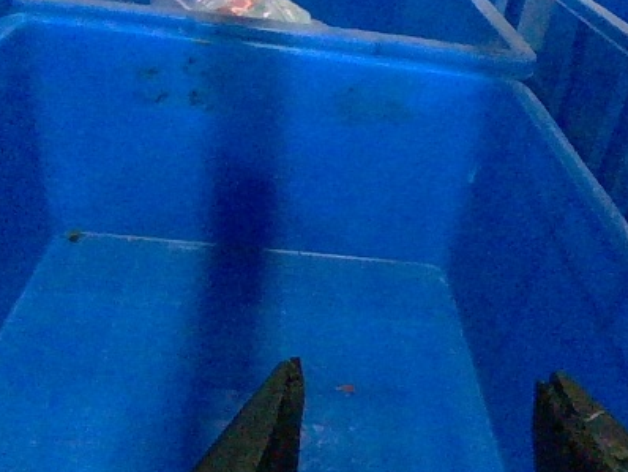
Question: Is distance camera to the surface at (521, 56) smaller than 42 inches? Return a boolean.
Answer: true

Question: Guess how far the surface at (415, 280) is from the lens. Give it in inches. A rough figure will do. Number only.
Answer: 19

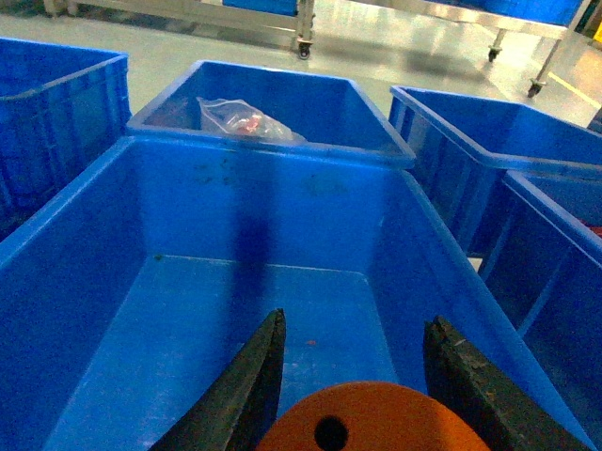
Question: Is distance camera to the surface at (257, 167) smaller than 8.1 inches? Return a boolean.
Answer: false

Question: Guess how far the surface at (402, 154) is from the lens. Give it in inches. A rough figure will do. Number only.
Answer: 19

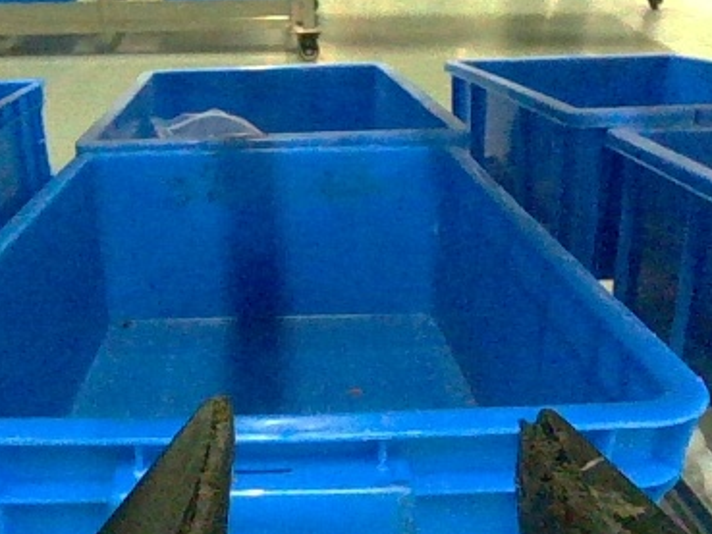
Question: Is distance camera to the big bright-blue ribbed plastic crate at pixel (269, 428) smaller than 5 inches? Return a boolean.
Answer: false

Question: Guess how far the surface at (606, 193) is from the lens. Give it in inches. A rough figure will do. Number only.
Answer: 29

